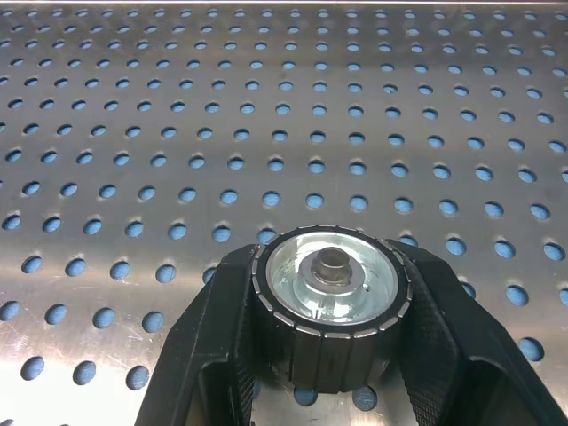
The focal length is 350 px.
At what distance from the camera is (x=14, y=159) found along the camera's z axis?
0.491 feet

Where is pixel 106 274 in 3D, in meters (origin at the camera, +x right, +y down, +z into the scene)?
(-0.056, 0.021, 0.115)

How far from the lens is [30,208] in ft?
0.434

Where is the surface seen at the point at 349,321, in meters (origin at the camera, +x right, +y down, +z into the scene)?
(0.015, 0.022, 0.071)

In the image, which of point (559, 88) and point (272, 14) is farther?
point (272, 14)

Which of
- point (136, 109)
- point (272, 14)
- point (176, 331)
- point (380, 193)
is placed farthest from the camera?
point (272, 14)

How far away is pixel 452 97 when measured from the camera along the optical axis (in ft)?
0.539

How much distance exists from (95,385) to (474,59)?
218 mm

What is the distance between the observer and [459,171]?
13.9 cm

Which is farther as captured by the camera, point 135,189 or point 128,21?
point 128,21

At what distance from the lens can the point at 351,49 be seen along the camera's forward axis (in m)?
0.188

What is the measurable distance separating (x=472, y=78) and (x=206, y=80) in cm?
13.3

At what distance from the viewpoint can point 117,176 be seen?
14.0 centimetres

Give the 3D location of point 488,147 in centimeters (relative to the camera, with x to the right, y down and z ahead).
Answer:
(9.0, -2.7, 14.6)

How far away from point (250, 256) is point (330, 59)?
0.136m

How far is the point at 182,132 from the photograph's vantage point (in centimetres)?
15.4

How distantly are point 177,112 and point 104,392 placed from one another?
0.117 m

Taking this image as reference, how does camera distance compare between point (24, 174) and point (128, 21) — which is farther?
point (128, 21)

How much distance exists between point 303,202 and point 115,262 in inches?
2.72

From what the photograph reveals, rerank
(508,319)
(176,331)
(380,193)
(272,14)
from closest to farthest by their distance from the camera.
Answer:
1. (176,331)
2. (508,319)
3. (380,193)
4. (272,14)

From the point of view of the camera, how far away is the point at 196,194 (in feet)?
0.438

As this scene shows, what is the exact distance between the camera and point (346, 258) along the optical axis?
0.078 meters

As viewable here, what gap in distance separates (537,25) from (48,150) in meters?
0.262
